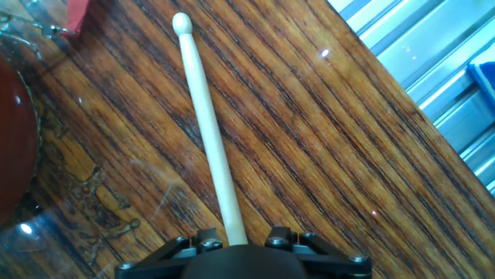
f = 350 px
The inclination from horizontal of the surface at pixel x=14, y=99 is 90°.
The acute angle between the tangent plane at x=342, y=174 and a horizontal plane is 0°.
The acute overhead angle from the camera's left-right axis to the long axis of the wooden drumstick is 76°.
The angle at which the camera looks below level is 84°.
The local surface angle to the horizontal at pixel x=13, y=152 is 86°.
